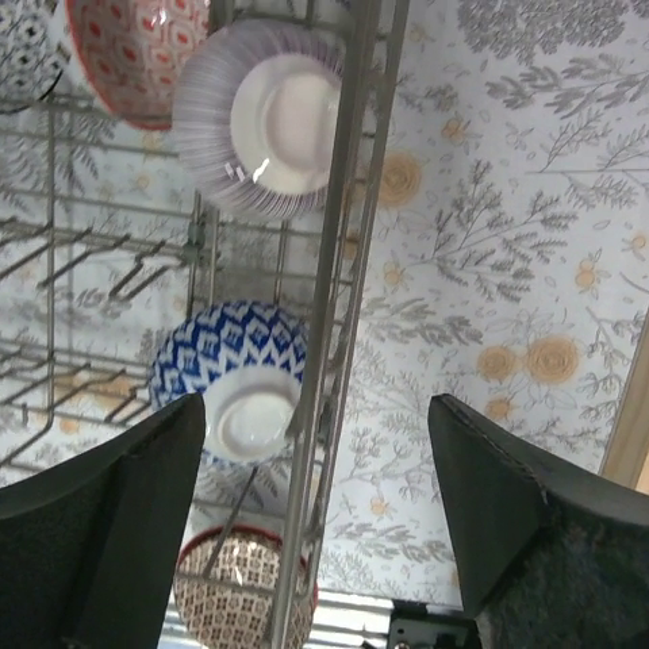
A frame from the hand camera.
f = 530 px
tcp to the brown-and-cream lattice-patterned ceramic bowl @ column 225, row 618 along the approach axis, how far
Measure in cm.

1.0 cm

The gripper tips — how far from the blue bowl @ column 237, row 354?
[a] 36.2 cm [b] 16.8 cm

b

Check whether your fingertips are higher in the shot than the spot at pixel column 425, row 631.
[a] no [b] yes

b

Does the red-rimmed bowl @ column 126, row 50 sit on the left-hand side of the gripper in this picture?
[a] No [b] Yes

b

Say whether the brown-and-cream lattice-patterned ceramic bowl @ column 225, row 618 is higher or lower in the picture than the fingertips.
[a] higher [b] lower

b

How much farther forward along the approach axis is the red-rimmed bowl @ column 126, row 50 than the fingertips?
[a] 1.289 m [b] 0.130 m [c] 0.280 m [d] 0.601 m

c

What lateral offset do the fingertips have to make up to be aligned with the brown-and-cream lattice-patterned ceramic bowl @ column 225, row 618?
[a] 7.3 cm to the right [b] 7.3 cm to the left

b

